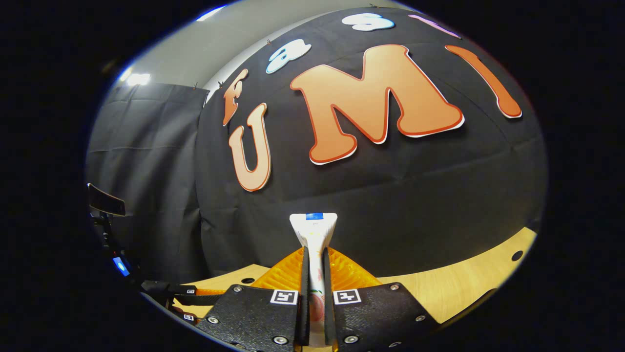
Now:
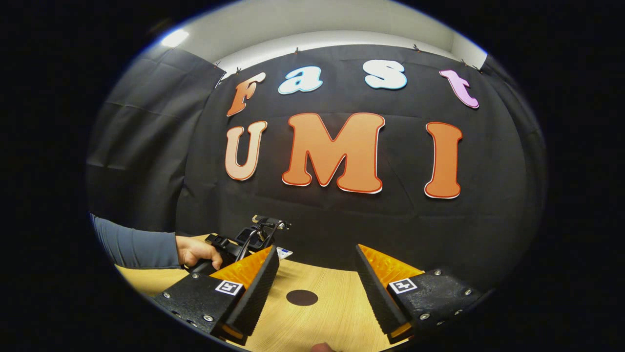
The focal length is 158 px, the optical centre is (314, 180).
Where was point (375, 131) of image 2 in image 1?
[405, 56]
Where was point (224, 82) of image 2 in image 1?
[212, 99]
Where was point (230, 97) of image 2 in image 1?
[221, 107]
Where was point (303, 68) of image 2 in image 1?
[283, 46]
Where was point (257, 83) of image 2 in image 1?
[242, 80]
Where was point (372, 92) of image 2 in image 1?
[369, 33]
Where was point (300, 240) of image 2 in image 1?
[376, 251]
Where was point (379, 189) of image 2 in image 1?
[462, 120]
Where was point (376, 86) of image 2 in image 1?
[369, 29]
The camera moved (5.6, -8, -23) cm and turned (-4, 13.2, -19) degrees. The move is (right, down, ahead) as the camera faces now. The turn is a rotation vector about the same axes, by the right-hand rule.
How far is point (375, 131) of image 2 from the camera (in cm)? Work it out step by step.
Match in image 1: (405, 56)
Lens distortion: too large to triangulate
Estimated depth ≈ 46.4 cm
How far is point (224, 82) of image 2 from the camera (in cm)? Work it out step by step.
Match in image 1: (212, 99)
Lens distortion: too large to triangulate
Estimated depth ≈ 79.2 cm
